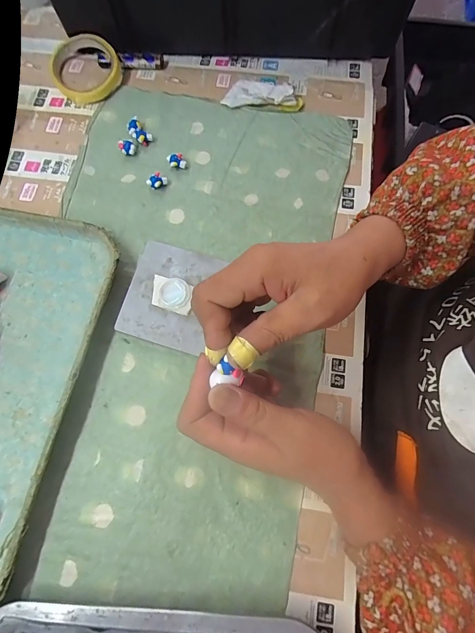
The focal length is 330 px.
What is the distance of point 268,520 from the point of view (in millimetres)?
267

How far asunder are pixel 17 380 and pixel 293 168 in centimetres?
35.4

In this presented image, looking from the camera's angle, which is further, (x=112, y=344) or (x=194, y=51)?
(x=194, y=51)

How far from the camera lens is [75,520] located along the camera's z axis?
10.47 inches

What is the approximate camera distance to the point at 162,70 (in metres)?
0.409

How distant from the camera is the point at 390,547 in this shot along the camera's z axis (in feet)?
0.699

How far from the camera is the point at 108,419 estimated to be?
0.962 feet

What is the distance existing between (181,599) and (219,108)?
1.599 feet

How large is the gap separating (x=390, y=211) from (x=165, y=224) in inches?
8.64

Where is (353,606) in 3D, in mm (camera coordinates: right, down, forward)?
(89, 224, 251)

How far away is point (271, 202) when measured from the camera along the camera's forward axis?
0.358 m

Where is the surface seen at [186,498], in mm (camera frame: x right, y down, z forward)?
(-43, 153, 273)

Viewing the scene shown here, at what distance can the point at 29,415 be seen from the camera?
0.288 metres

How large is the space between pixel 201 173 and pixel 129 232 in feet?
0.342

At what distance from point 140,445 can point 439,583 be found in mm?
231

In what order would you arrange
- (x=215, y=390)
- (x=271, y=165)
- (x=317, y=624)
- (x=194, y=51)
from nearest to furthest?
(x=215, y=390) < (x=317, y=624) < (x=271, y=165) < (x=194, y=51)

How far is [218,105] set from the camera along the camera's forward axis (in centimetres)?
39.4

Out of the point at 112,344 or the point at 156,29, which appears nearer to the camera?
the point at 112,344

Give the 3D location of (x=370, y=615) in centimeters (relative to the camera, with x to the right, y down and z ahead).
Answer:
(8.8, 19.7, 21.4)

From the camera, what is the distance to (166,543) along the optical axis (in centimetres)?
26.2

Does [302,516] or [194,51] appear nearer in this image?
[302,516]

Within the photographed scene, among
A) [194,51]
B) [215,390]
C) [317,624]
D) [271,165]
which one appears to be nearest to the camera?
[215,390]

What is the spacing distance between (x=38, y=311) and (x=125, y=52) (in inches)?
13.33
